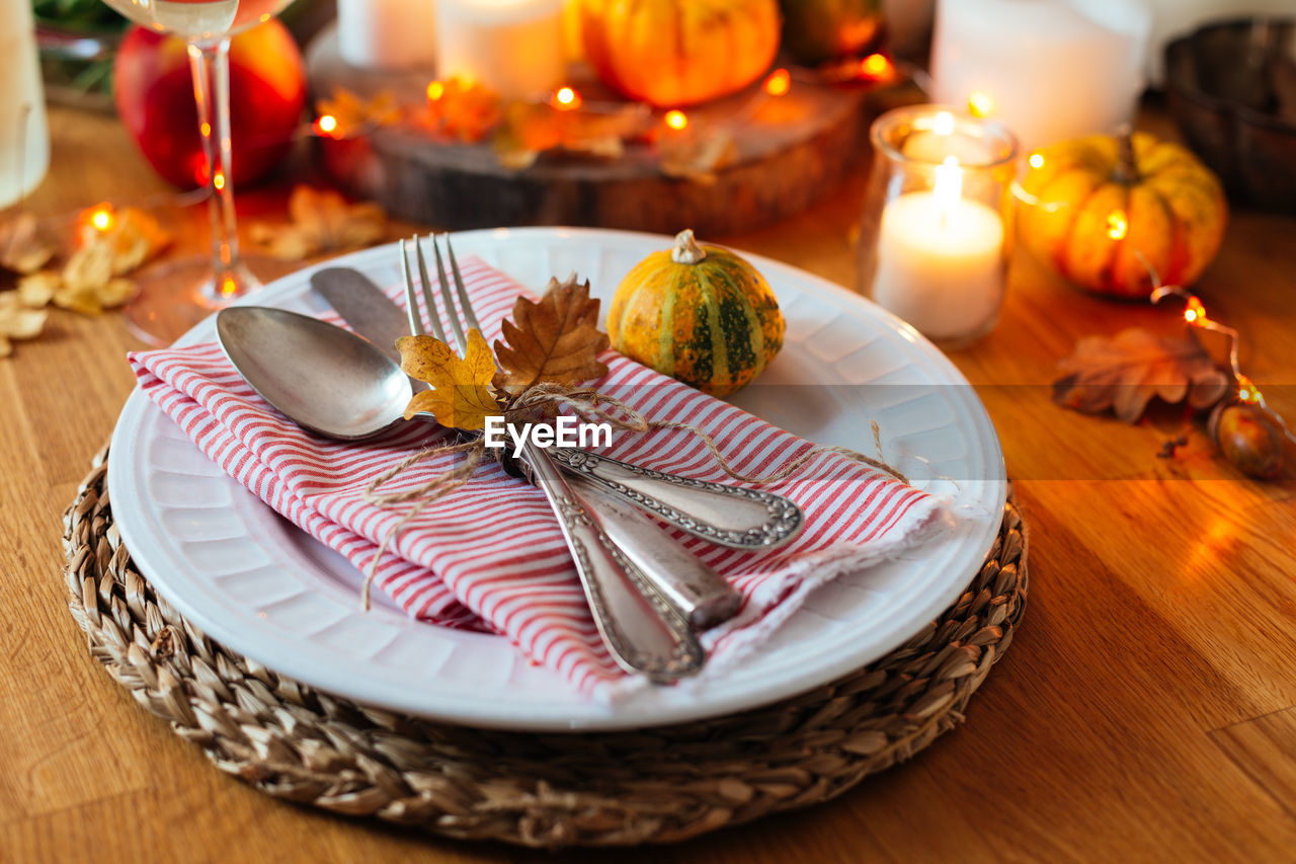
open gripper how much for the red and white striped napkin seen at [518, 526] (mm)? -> about 109 mm
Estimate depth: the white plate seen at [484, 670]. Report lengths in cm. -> about 50.7 cm
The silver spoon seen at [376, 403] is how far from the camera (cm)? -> about 60.2 cm
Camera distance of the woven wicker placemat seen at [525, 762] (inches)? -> about 20.2 in
